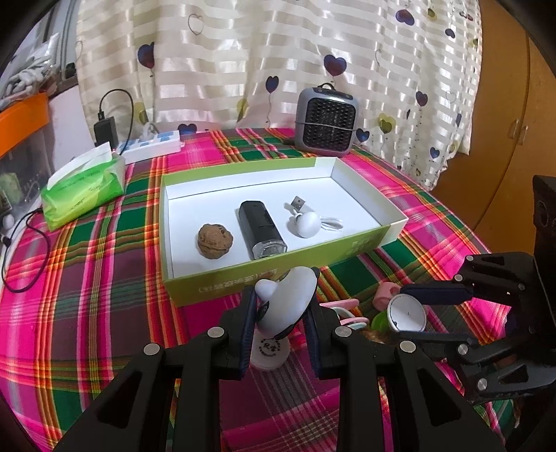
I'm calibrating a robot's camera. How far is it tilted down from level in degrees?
40
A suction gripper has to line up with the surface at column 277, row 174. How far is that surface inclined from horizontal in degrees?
86
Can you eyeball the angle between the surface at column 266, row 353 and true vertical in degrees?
86
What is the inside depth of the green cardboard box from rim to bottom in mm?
33
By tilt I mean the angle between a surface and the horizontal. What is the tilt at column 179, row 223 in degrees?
1
